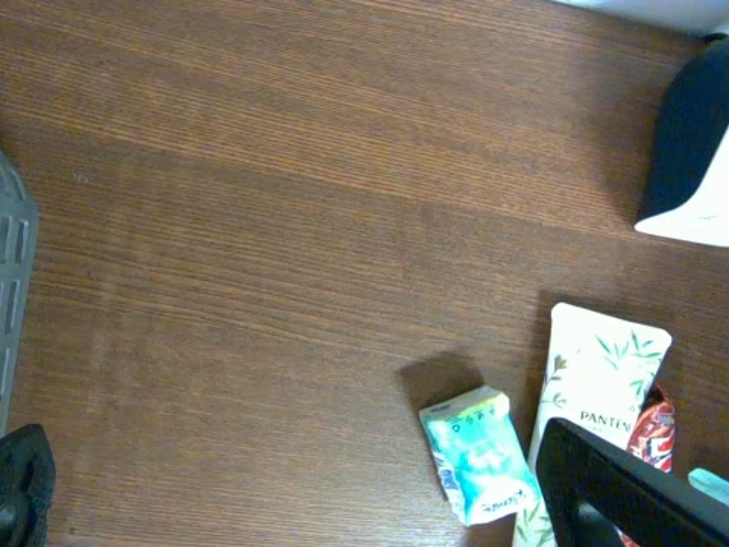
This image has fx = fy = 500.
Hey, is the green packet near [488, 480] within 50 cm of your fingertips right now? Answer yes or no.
yes

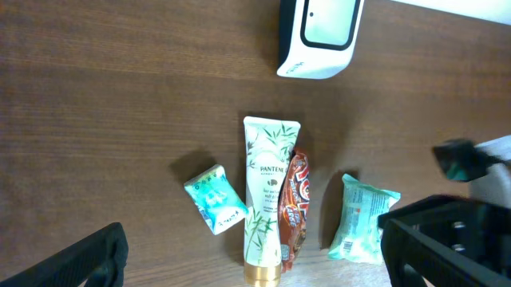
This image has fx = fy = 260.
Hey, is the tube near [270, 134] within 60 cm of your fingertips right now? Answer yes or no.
yes

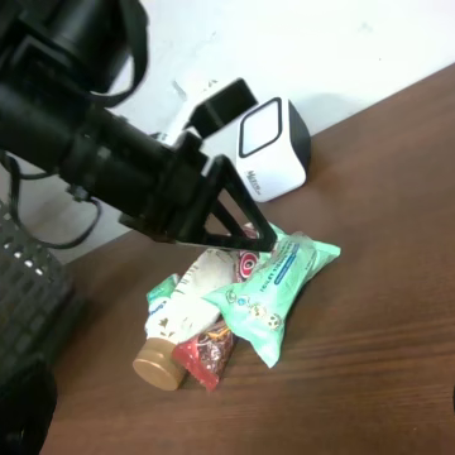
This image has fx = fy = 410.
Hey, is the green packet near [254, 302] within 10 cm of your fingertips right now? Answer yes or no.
no

